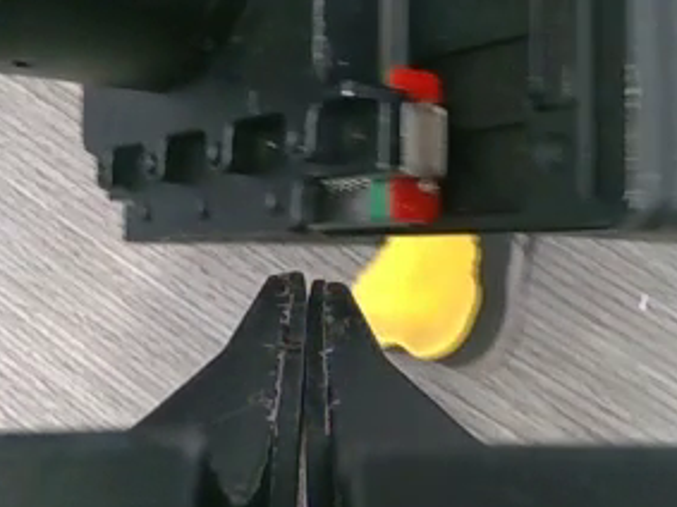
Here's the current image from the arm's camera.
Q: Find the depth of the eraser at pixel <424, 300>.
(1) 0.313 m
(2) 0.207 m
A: (2)
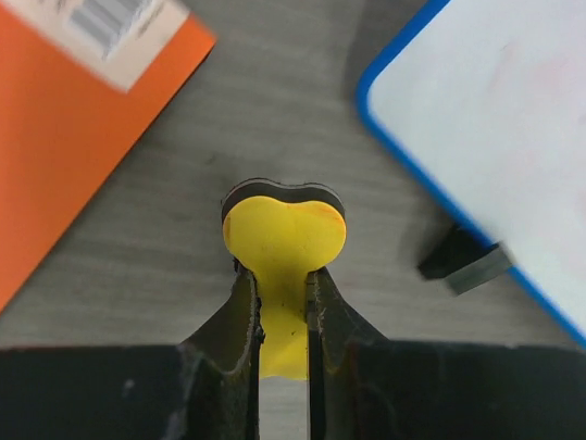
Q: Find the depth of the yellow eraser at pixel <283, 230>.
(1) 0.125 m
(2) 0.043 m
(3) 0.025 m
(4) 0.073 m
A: (1)
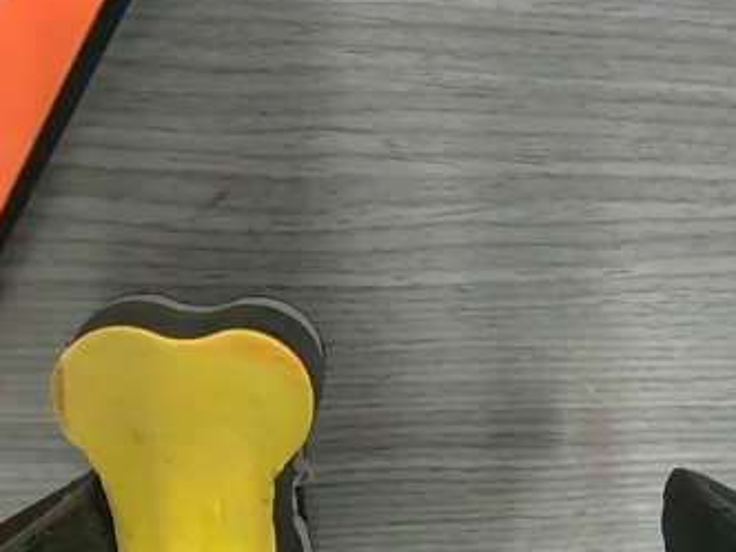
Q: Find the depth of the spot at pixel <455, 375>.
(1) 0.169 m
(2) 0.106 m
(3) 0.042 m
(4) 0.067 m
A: (1)
